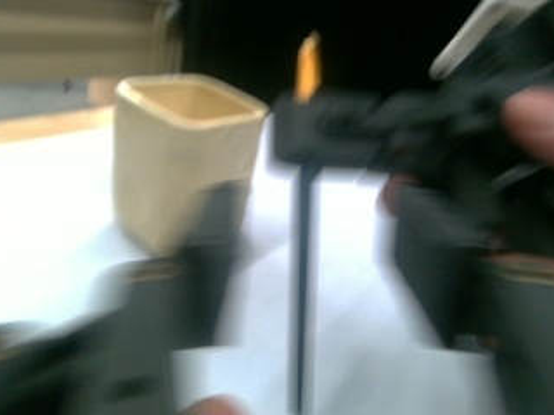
The 3D distance between the spot at <51, 256> and the spot at <549, 194> comes to 28 centimetres.
The 3D distance between the spot at <319, 393> and the spot at <125, 201> comes to 18 centimetres.
The 3D distance between the spot at <25, 68> and the spot at <128, 319> comes to 170 centimetres.
Seen from the camera, the spot at <549, 194> lies at a depth of 13 centimetres.
Between the spot at <175, 66> and the spot at <25, 68>, the more distant from the lens is the spot at <175, 66>.
In this image, the depth of the spot at <51, 256> is roughly 26 centimetres.
The spot at <125, 201> is at a depth of 27 centimetres.
Looking at the spot at <128, 319> and the spot at <319, 393>, what sits nearer the lens is the spot at <128, 319>.
